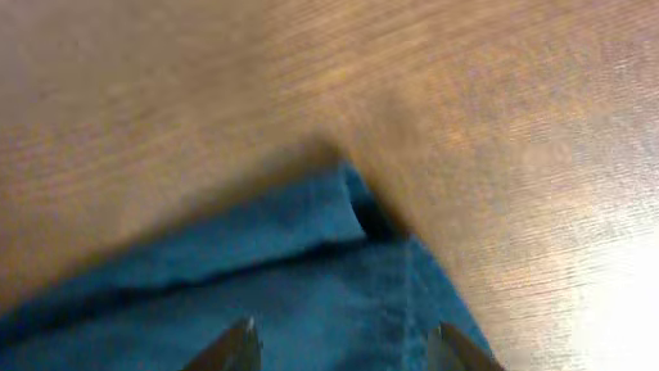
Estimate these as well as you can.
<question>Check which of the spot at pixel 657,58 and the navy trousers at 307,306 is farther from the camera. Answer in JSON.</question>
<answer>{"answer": "navy trousers at 307,306"}</answer>
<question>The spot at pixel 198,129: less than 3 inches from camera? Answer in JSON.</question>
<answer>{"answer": false}</answer>
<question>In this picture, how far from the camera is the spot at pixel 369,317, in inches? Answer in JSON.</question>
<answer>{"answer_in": 7.0}</answer>
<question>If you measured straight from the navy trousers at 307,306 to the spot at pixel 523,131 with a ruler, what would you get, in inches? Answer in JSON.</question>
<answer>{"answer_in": 4.5}</answer>
